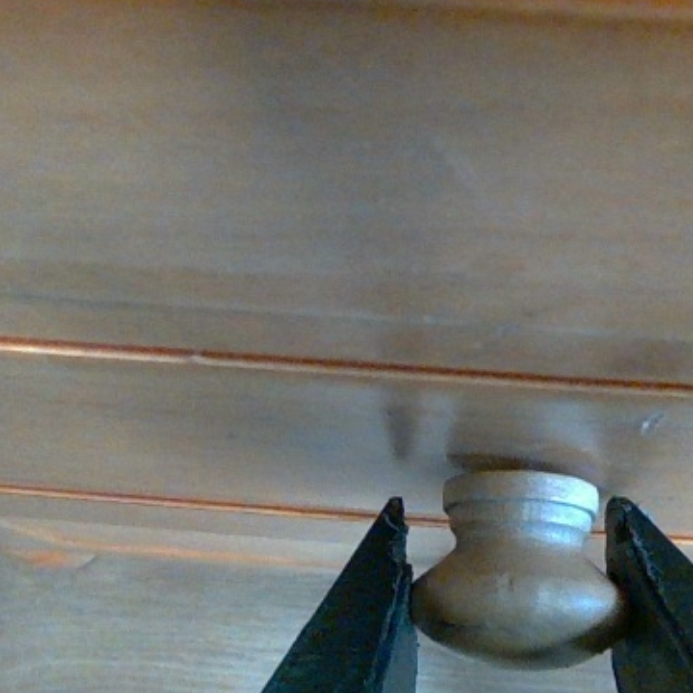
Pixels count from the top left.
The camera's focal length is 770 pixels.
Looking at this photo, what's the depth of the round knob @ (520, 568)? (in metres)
around 0.081 metres
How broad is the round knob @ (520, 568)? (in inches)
around 0.7 inches
